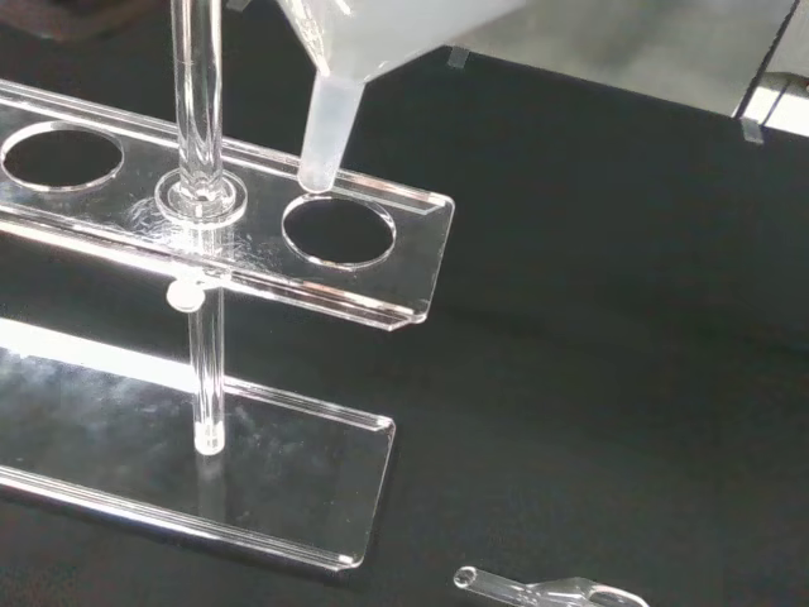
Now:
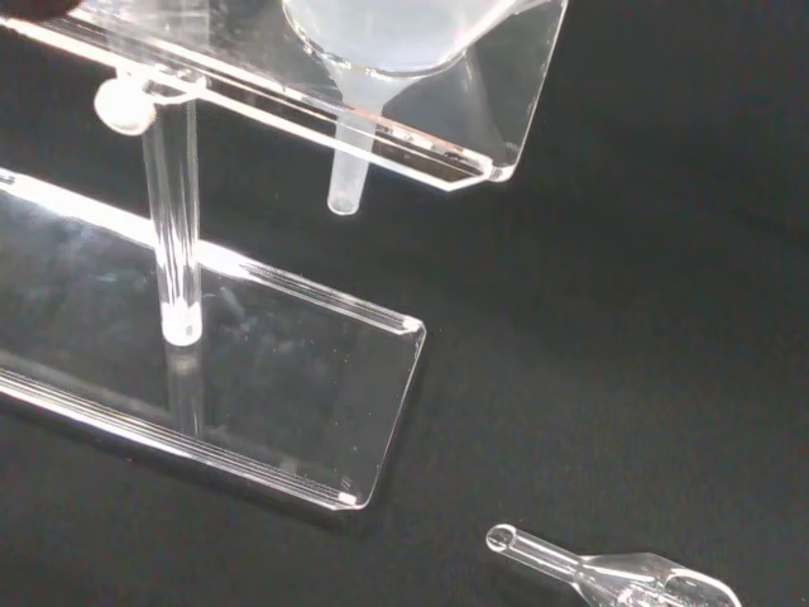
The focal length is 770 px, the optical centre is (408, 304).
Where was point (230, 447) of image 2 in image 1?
[253, 528]
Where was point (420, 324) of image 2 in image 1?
[390, 421]
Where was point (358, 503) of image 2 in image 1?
[354, 562]
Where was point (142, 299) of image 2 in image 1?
[176, 422]
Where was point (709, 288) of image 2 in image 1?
[614, 372]
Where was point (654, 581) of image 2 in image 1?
[581, 597]
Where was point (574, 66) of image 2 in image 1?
[494, 208]
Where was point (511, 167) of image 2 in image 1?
[424, 314]
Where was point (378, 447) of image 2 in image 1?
[365, 518]
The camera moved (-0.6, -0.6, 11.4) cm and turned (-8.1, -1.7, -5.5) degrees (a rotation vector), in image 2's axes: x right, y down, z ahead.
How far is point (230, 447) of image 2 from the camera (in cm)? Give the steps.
Same point in image 1: (253, 528)
Lens distortion: small
Without the rotation = (253, 528) rotated by (8.1, 1.7, 5.5) degrees = (266, 399)
Shift in y = 399 − 447 = -48 px
Pixels from centre = 399 − 304 = 95 px
Depth = (focal length × move down − pixels from centre × move ahead) / shift = (770 × (-0.6) − 95 × 11.4) / (-48) = (-462 − 1083) / (-48) = -1545 / (-48) = 32.2 cm
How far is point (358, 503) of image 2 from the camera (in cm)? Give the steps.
Same point in image 1: (354, 562)
Lens distortion: small
Without the rotation = (354, 562) rotated by (8.1, 1.7, 5.5) degrees = (360, 440)
Shift in y = 440 − 503 = -63 px
Pixels from centre = 440 − 304 = 136 px
Depth = (focal length × move down − pixels from centre × move ahead) / shift = (770 × (-0.6) − 136 × 11.4) / (-63) = (-462 − 1550.4) / (-63) = -2012.4 / (-63) = 31.9 cm
